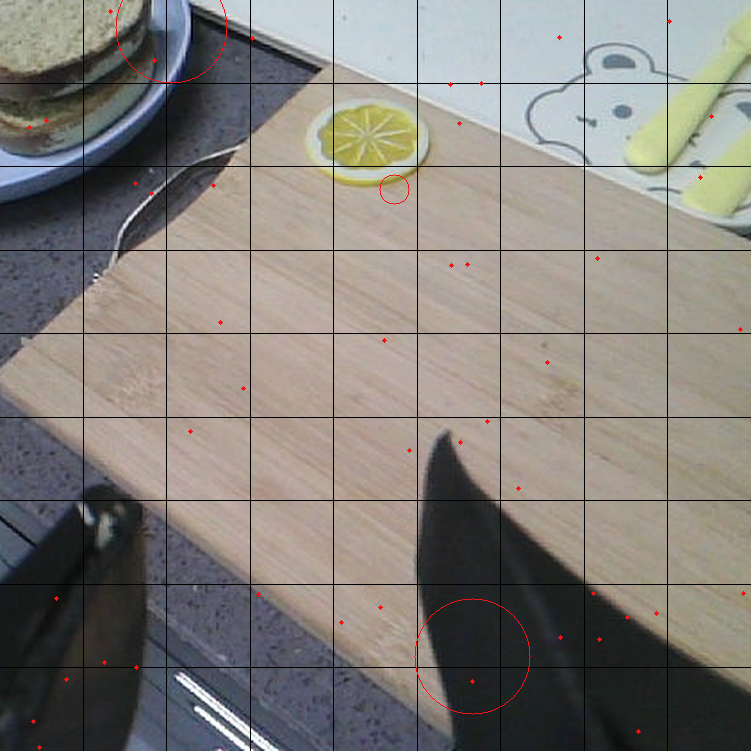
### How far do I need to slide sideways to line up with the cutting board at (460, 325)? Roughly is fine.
77 millimetres right

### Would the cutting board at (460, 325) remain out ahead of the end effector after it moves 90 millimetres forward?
yes

